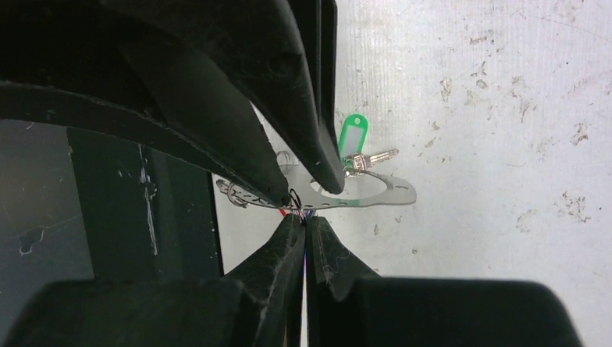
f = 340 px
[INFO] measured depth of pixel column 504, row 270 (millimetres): 334
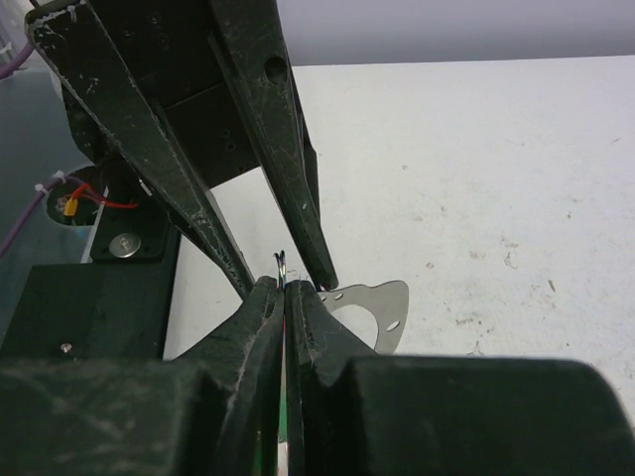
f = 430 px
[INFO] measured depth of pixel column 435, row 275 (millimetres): 408
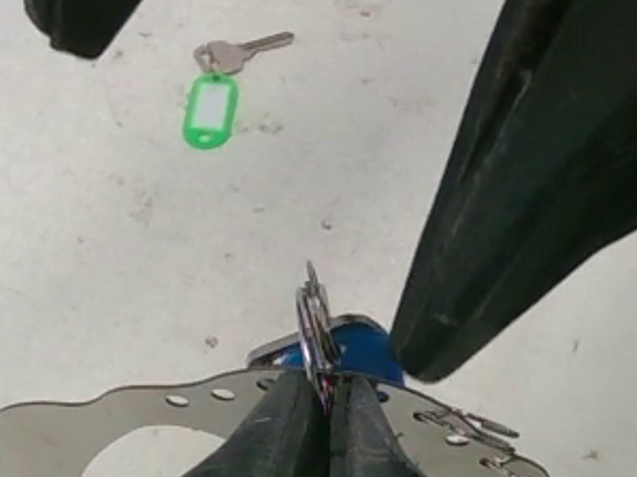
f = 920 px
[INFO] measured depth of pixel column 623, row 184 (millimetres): 106
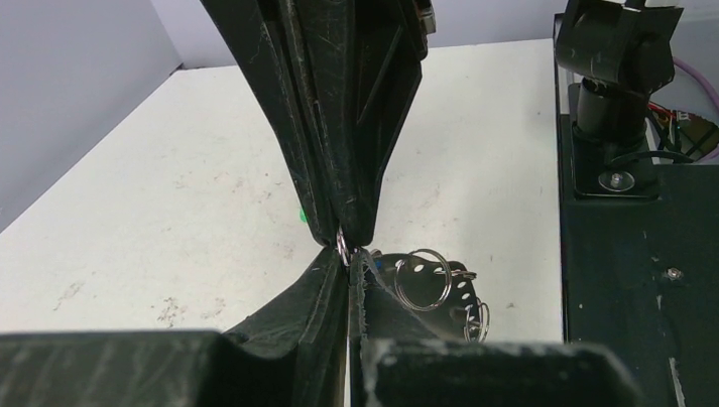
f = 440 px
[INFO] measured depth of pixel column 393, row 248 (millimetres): 419
